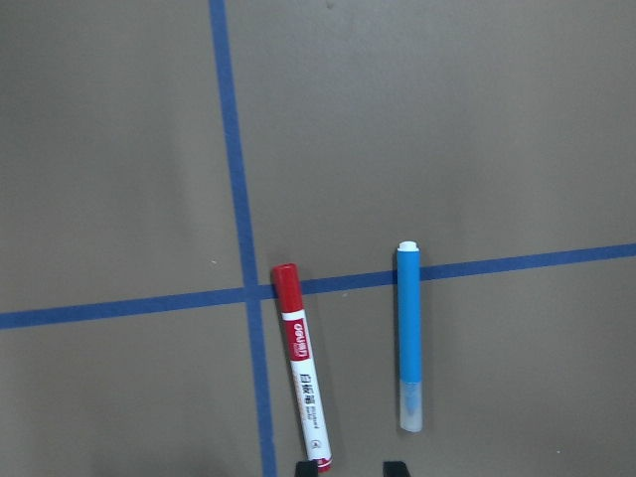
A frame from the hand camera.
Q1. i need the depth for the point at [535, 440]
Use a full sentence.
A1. The range from the camera to the point at [535, 440] is 359 millimetres.

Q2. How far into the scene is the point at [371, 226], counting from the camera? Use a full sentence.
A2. Along the camera's viewing axis, the point at [371, 226] is 326 millimetres out.

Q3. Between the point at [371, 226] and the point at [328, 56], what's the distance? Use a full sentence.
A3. The Euclidean distance from the point at [371, 226] to the point at [328, 56] measures 120 millimetres.

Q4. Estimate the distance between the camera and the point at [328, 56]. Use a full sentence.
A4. The camera is separated from the point at [328, 56] by 315 millimetres.

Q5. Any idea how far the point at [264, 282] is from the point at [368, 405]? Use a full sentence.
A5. The straight-line distance between the point at [264, 282] and the point at [368, 405] is 117 millimetres.

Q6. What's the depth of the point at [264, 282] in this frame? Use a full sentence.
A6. The point at [264, 282] is at a depth of 314 millimetres.

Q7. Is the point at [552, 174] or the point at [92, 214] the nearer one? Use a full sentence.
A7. Of the point at [552, 174] and the point at [92, 214], the one in front from the camera's view is the point at [92, 214].

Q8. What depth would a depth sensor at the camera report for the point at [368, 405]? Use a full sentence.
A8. The distance between the camera and the point at [368, 405] comes out to 333 millimetres.

